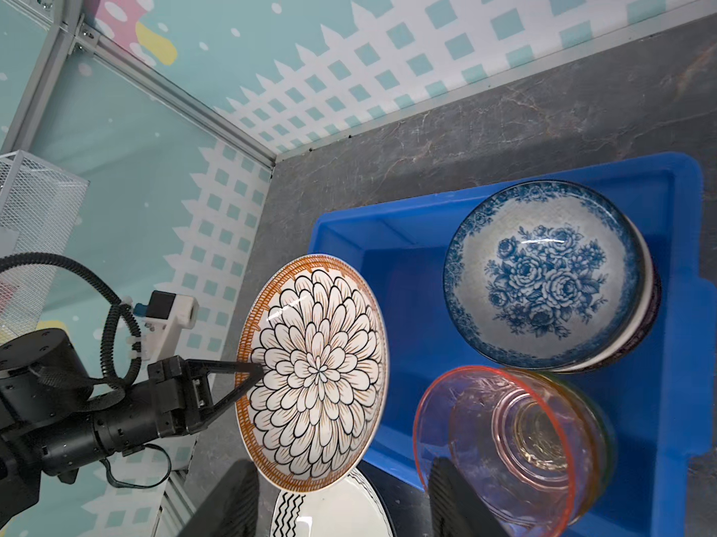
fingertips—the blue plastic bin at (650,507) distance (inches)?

The gap is 7.9 in.

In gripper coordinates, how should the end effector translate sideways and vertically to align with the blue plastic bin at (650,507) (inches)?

The gripper should go 6.6 in to the right and 3.8 in down.

